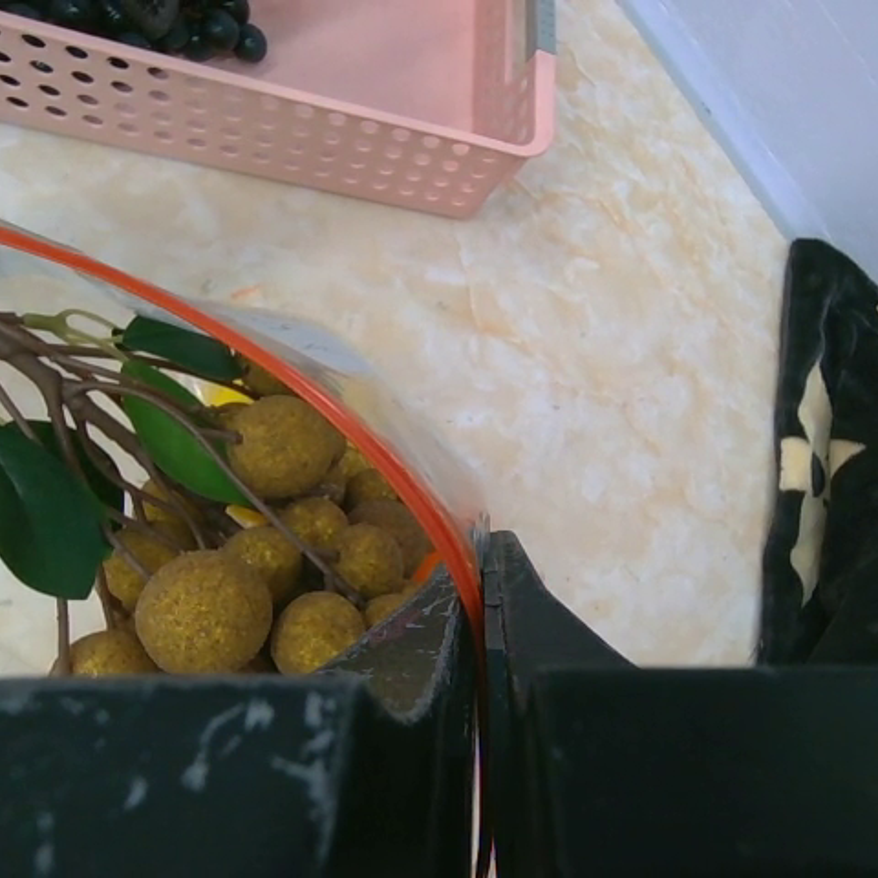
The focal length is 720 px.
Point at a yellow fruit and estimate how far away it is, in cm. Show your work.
Pixel: (319, 622)
Edge pixels: (273, 659), (348, 603)
Apparent span = sqrt((348 - 273)**2 + (659 - 603)**2) = 94 px
True span ~ 2.0 cm
Distance from the camera = focal length * true span / apparent span = 720 * 2.0 / 94 = 15.3 cm
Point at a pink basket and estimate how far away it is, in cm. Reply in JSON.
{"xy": [344, 127], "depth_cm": 32.5}
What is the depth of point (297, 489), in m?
0.172
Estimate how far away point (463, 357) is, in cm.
40.0
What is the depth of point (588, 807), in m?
0.031
